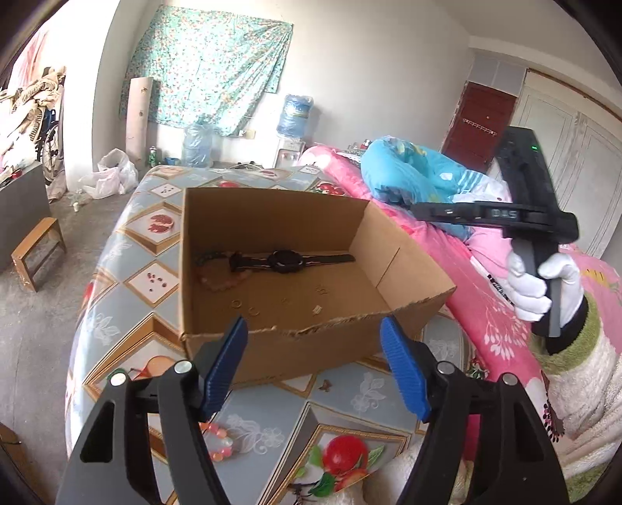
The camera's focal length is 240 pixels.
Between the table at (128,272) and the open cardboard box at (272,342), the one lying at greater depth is the table.
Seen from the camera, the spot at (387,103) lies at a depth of 203.2 cm.
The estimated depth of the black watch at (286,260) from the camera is 36.1 cm.
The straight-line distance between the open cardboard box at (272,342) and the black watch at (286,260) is 21.0 cm.
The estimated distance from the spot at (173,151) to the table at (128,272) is 200.1 cm.
